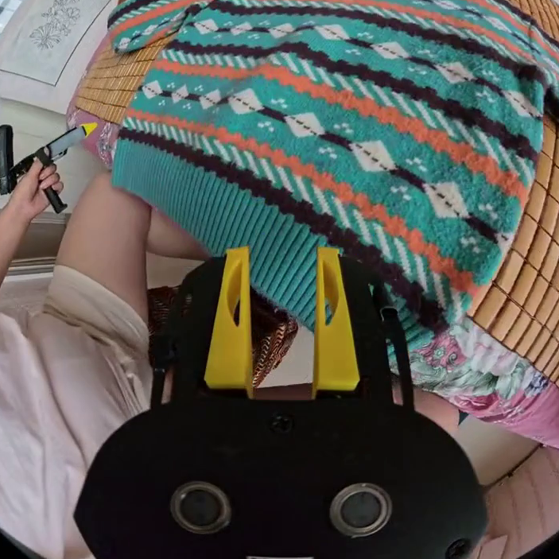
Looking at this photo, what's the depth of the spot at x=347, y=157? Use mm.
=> about 185 millimetres
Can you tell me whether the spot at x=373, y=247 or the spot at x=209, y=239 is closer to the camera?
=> the spot at x=373, y=247
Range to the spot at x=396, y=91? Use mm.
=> about 152 millimetres
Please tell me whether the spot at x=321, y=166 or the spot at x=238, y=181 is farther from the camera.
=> the spot at x=238, y=181
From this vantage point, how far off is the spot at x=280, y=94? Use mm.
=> about 191 millimetres
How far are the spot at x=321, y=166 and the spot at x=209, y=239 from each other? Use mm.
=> about 160 millimetres
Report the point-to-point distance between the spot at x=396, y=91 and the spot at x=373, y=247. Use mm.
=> about 166 millimetres
